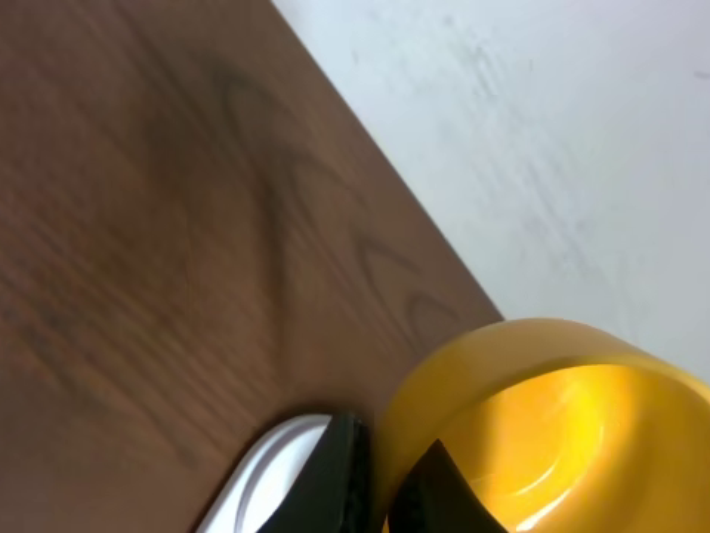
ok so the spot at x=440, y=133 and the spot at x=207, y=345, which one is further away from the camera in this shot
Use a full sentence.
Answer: Of the spot at x=440, y=133 and the spot at x=207, y=345, the one sitting further away is the spot at x=440, y=133.
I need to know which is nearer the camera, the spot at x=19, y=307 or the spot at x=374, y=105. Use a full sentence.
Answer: Between the spot at x=19, y=307 and the spot at x=374, y=105, the one that comes first in depth is the spot at x=19, y=307.
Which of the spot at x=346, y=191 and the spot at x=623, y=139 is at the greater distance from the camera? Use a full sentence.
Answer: Ranking the spot at x=346, y=191 and the spot at x=623, y=139 by depth, the farther comes out as the spot at x=346, y=191.
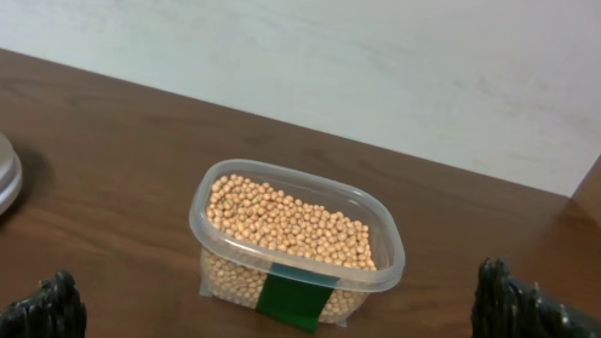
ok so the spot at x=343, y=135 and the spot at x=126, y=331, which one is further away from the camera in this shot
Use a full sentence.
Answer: Of the spot at x=343, y=135 and the spot at x=126, y=331, the one sitting further away is the spot at x=343, y=135.
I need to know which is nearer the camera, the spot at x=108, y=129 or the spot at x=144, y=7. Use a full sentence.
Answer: Between the spot at x=108, y=129 and the spot at x=144, y=7, the one that comes first in depth is the spot at x=108, y=129.
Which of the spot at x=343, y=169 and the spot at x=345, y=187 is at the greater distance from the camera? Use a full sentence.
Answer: Ranking the spot at x=343, y=169 and the spot at x=345, y=187 by depth, the farther comes out as the spot at x=343, y=169.
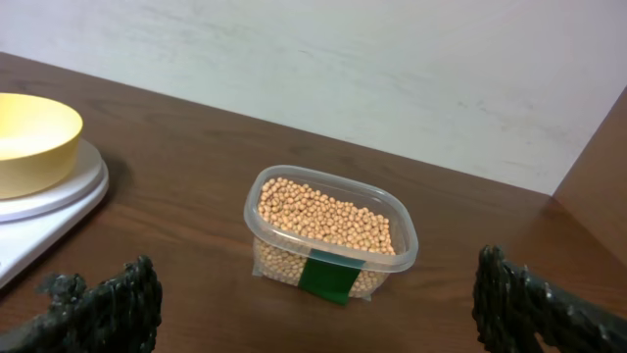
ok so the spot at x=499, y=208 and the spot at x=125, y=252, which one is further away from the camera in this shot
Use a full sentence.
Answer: Of the spot at x=499, y=208 and the spot at x=125, y=252, the one sitting further away is the spot at x=499, y=208.
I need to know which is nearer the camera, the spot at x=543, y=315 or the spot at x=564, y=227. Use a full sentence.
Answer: Between the spot at x=543, y=315 and the spot at x=564, y=227, the one that comes first in depth is the spot at x=543, y=315.
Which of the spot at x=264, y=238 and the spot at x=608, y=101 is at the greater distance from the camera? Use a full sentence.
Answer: Ranking the spot at x=264, y=238 and the spot at x=608, y=101 by depth, the farther comes out as the spot at x=608, y=101.
